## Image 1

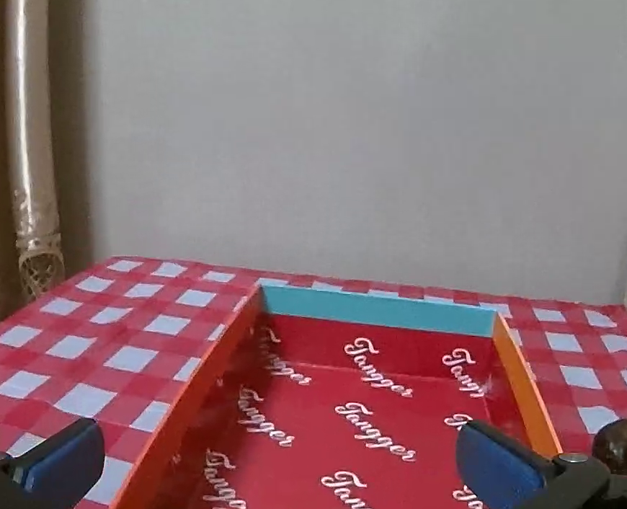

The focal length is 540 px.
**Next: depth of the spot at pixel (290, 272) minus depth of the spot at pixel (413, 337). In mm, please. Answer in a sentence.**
Behind the spot at pixel (413, 337), at a greater camera distance, sits the spot at pixel (290, 272), by 266 millimetres.

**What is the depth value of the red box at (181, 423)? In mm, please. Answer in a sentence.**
Looking through the camera, the red box at (181, 423) is about 227 millimetres away.

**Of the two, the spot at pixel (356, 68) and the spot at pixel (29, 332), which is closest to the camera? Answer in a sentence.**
Comparing how far the spot at pixel (356, 68) and the spot at pixel (29, 332) are from the camera, the nearer is the spot at pixel (29, 332).

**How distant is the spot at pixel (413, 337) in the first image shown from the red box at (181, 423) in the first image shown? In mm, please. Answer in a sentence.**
distance from the red box at (181, 423) in the first image shown to the spot at pixel (413, 337) in the first image shown is roughly 187 millimetres

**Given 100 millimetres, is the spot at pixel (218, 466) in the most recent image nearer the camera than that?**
no

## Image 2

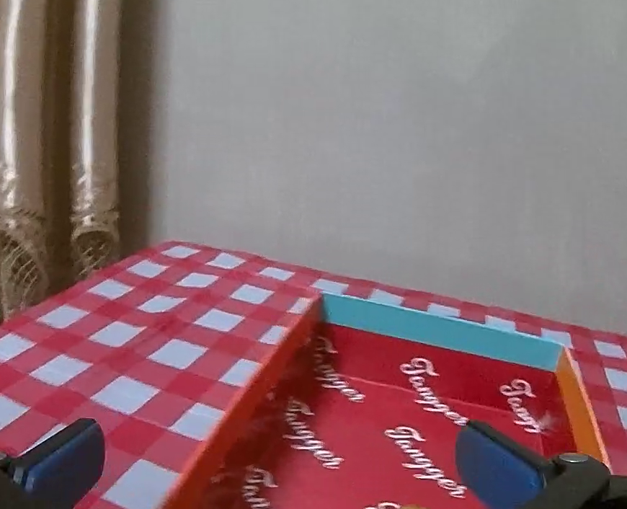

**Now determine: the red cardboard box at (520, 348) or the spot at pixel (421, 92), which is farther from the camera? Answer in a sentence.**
For the red cardboard box at (520, 348) versus the spot at pixel (421, 92), the deeper object is the spot at pixel (421, 92).

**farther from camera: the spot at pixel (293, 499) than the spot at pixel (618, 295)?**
no

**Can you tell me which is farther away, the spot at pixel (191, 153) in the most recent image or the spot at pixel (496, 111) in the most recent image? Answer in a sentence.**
Between the spot at pixel (496, 111) in the most recent image and the spot at pixel (191, 153) in the most recent image, the one that lies farther from the camera is the spot at pixel (191, 153) in the most recent image.

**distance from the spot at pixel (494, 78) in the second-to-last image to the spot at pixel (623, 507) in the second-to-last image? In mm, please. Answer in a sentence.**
The actual distance between the spot at pixel (494, 78) in the second-to-last image and the spot at pixel (623, 507) in the second-to-last image is close to 528 millimetres.

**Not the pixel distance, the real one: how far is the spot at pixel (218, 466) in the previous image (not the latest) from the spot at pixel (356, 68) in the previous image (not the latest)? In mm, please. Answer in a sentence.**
The real-world distance between the spot at pixel (218, 466) in the previous image (not the latest) and the spot at pixel (356, 68) in the previous image (not the latest) is approximately 439 millimetres.

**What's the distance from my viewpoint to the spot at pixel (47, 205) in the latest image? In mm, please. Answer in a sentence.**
The spot at pixel (47, 205) in the latest image is at a depth of 576 millimetres.

